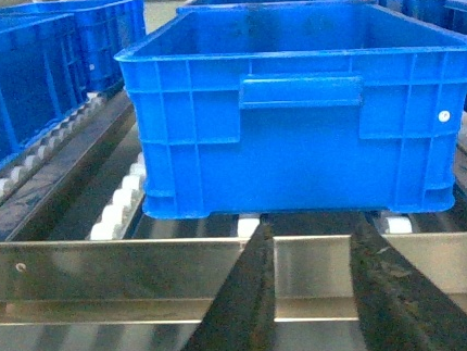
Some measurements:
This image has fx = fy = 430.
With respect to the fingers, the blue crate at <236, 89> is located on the left.
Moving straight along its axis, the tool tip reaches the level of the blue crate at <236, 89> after eleven inches.
